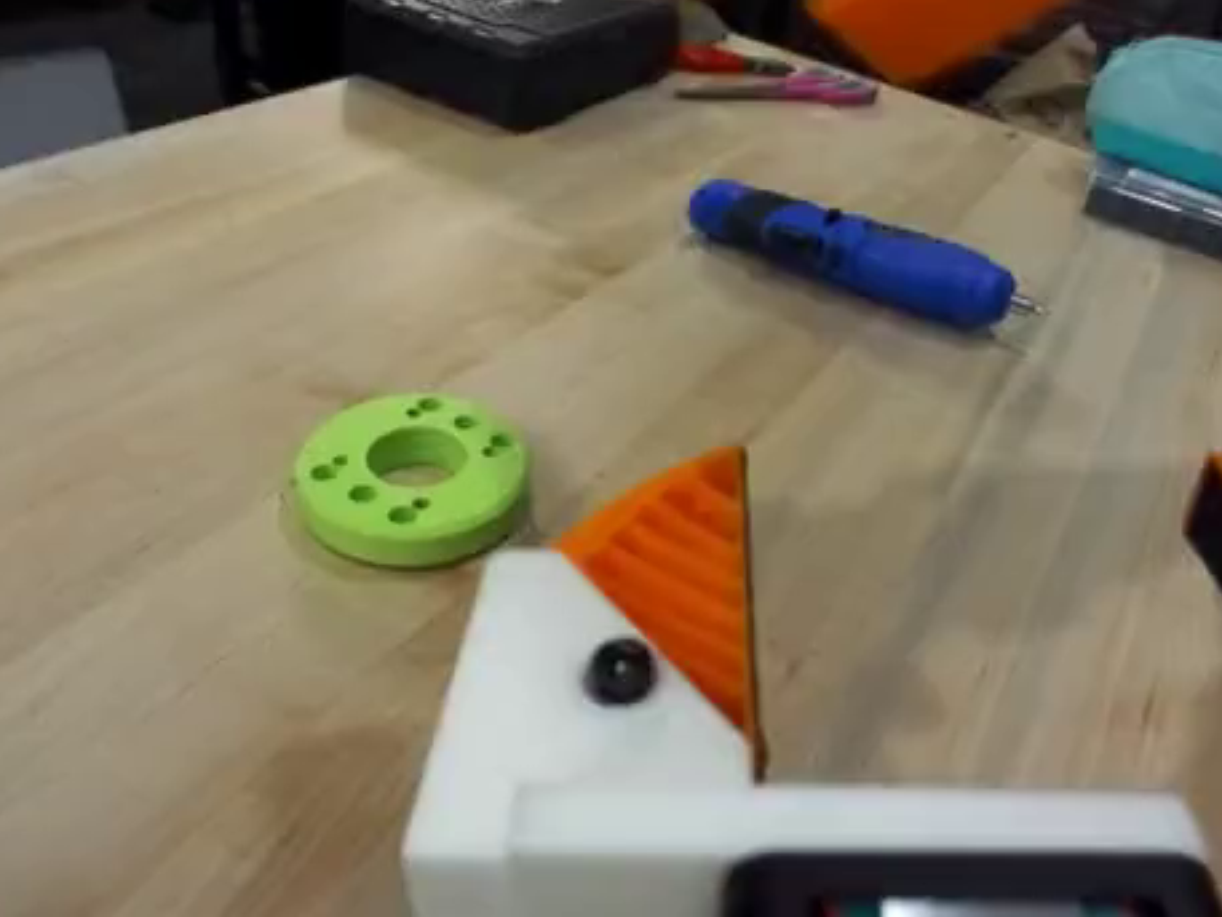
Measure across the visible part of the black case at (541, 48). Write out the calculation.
Physical size ≈ 26.1 cm
Endpoints: (345, 9), (668, 74)
Apparent size = sqrt((668 - 345)^2 + (74 - 9)^2) = 329 px
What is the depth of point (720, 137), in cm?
76.8
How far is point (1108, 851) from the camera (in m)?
0.11
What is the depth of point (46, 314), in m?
0.45
